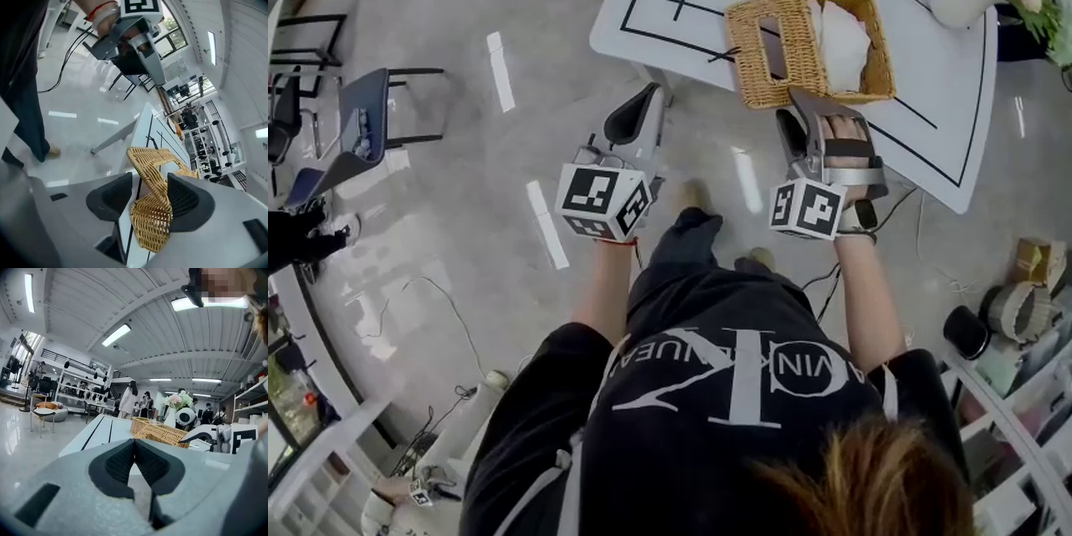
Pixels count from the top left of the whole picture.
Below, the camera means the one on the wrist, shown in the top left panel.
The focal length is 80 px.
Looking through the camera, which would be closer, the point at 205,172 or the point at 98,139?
the point at 98,139

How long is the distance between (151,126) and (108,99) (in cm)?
123.8

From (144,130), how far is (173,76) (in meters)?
4.51

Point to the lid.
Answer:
(150, 165)

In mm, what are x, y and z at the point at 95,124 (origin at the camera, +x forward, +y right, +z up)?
(984, -495, 123)

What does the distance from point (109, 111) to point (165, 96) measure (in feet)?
12.21

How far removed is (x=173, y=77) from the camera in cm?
323.6

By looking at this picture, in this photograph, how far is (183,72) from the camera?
2862mm

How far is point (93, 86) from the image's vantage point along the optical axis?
3.769 ft

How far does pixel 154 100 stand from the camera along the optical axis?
113.05 inches

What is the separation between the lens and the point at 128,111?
1521 millimetres

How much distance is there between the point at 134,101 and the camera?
5.952ft

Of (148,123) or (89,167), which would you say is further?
(89,167)

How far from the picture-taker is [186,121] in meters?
3.02

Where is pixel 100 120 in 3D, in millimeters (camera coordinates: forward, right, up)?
(1047, -460, 179)

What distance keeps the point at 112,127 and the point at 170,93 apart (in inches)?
190.99

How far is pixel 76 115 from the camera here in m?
0.85

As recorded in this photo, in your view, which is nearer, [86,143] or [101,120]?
[86,143]
